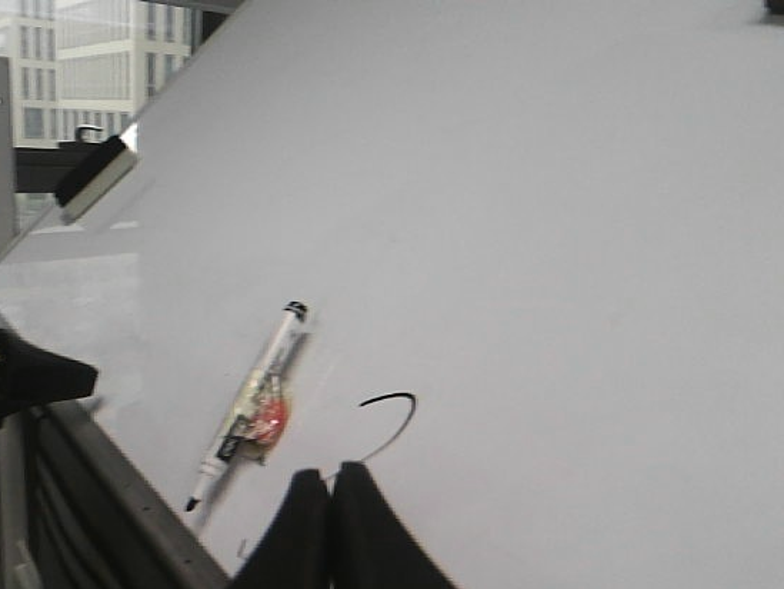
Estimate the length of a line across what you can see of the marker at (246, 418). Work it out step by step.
Actual span ≈ 13.0 cm
Opposite edges: (203, 498), (306, 310)
Apparent span = sqrt((306 - 203)^2 + (498 - 310)^2) = 214 px
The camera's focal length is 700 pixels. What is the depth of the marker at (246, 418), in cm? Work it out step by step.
Depth = focal length * actual span / apparent span = 700 * 13.0 / 214 = 42.5 cm
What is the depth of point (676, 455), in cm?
26.9
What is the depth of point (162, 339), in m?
0.559
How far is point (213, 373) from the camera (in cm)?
48.5
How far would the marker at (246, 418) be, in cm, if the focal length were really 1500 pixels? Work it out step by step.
Depth = focal length * actual span / apparent span = 1500 * 13.0 / 214 = 91.1 cm
